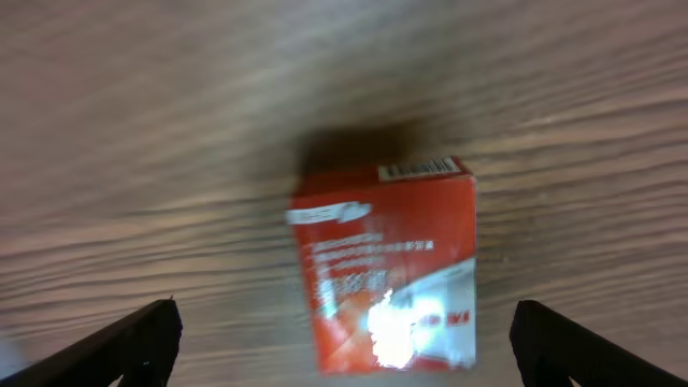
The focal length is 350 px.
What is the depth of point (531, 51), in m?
0.136
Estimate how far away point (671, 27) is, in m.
0.132
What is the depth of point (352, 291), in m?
0.139
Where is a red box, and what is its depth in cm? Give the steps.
Location: (381, 218)
Edges: (303, 269), (474, 262)
Apparent size = sqrt((474 - 303)**2 + (269 - 262)**2) = 171 px
Actual size ~ 6.6 cm
Distance = focal length * actual size / apparent size = 350 * 6.6 / 171 = 13.5 cm
